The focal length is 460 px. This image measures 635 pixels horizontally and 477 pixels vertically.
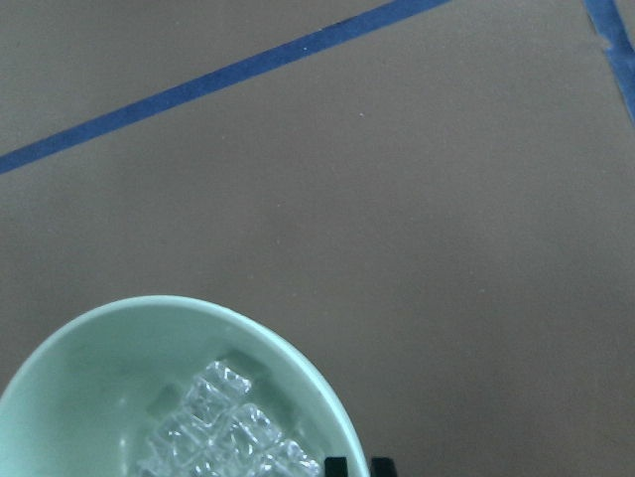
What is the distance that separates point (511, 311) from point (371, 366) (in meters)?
0.057

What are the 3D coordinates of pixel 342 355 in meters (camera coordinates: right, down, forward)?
(0.010, 0.047, 0.184)

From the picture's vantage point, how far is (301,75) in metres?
0.205

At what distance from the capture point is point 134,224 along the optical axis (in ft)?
0.713

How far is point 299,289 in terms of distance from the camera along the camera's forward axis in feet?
0.630

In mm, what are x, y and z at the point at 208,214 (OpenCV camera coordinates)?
(-50, -10, 208)

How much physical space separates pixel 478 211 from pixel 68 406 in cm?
17.9

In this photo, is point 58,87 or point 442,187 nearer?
point 442,187

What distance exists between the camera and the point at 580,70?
17.4 cm

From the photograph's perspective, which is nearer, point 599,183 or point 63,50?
point 599,183

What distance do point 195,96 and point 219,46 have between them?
2.7 centimetres

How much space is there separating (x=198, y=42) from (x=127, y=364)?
0.495ft

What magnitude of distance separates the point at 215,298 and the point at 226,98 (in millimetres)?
92

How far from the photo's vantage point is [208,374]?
0.189m

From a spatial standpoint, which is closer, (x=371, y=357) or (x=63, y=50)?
(x=371, y=357)

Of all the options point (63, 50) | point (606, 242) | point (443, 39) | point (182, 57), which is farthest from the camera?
point (63, 50)

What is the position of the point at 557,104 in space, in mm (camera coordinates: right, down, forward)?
(91, -50, 175)

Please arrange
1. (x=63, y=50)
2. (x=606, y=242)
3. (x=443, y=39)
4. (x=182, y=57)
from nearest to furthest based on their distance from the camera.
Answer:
(x=606, y=242) → (x=443, y=39) → (x=182, y=57) → (x=63, y=50)

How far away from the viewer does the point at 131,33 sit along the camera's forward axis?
0.762 ft

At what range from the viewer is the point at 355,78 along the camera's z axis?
0.198 metres

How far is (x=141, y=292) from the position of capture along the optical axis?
0.693ft

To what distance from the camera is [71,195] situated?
229mm

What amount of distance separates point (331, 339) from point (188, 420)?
0.068m
